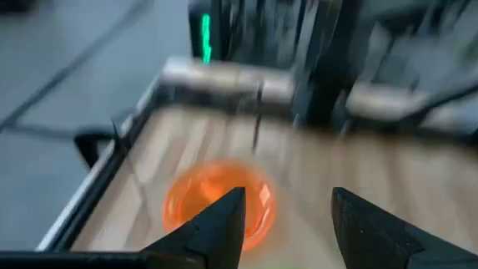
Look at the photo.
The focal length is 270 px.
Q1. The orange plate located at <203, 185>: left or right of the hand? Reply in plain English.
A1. Horizontally, the orange plate located at <203, 185> is offset from the gripper to the left.

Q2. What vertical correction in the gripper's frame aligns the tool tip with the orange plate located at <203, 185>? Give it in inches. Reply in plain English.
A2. In gripper coordinates, the vertical correction needed to align with the orange plate located at <203, 185> is 5.3 inches down.

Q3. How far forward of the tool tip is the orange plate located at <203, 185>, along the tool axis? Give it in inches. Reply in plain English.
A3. The orange plate located at <203, 185> lies ahead of the gripper tips, along the gripper axis, by 11.0 inches.

